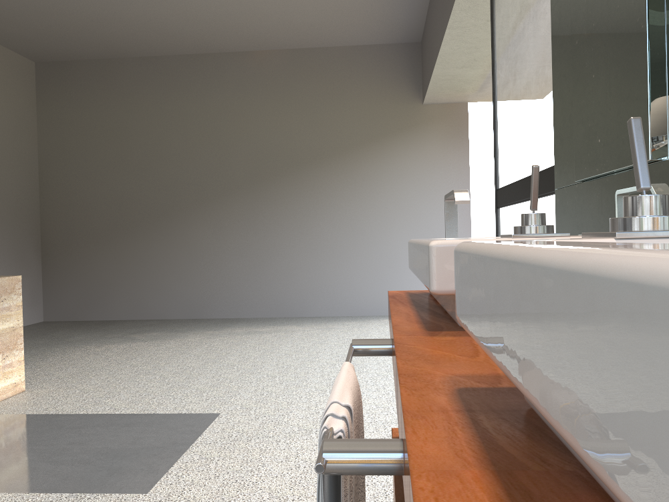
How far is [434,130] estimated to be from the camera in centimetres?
649

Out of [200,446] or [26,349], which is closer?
[200,446]

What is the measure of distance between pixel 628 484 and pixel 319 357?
13.8 ft

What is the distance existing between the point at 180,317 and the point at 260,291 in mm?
973

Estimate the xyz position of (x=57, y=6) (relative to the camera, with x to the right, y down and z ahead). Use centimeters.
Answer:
(-246, -218, 526)

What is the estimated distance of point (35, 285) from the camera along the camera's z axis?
676 cm

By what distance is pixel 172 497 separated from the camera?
6.63 ft

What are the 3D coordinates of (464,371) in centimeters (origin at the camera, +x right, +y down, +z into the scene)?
(15, 14, 67)

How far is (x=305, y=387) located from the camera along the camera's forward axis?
3476 millimetres

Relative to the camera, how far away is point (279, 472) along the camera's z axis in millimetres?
2216

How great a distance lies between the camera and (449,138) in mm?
6483

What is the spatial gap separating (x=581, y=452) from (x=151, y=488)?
7.06 ft

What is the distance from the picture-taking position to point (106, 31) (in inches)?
232

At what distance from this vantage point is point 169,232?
22.2 ft

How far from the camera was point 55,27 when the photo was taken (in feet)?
18.9

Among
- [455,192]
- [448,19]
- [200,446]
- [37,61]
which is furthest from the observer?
[37,61]

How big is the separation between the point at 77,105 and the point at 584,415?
7.46 meters

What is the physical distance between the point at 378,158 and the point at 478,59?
1.89 m

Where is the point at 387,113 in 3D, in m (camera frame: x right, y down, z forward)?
(0.58, -1.51, 6.53)

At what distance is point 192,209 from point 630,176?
601cm

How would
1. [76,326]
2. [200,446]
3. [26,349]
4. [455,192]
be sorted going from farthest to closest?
1. [76,326]
2. [26,349]
3. [200,446]
4. [455,192]

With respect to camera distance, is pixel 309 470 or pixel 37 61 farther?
pixel 37 61

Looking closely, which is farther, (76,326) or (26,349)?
(76,326)
